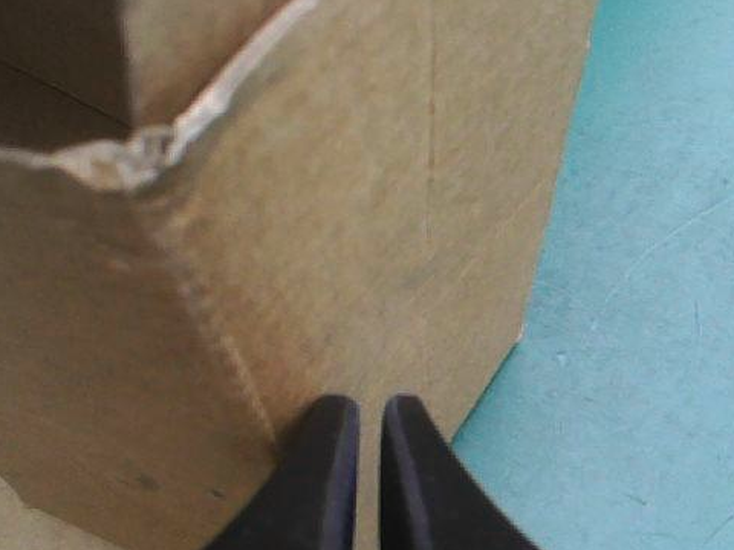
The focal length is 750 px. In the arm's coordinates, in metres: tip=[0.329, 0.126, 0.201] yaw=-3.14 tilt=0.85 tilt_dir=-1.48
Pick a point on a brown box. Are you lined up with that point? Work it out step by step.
Brown box: pixel (124, 313)
Going straight down, the gripper lands at: (398, 546)
Gap right in the image ~ -0.026 m
Gap up in the image ~ 0.007 m
Image right, in the arm's axes = (cos(yaw), sin(yaw)) = (cos(-3.14), sin(-3.14)) = (-1.000, -0.002)
Image up, in the arm's axes = (-sin(yaw), cos(yaw)) = (0.002, -1.000)
Move = gap right * image right + gap up * image up = -0.026 * (-1.000, -0.002) + 0.007 * (0.002, -1.000) = (0.026, -0.007) m
Goal = tip + move = (0.329, 0.126) + (0.026, -0.007) = (0.355, 0.119) m
Length of the move = sqrt(0.026**2 + (-0.007)**2) = 0.027 m
Lined up (within 0.02 m)? 0.027 >= 0.02, so no
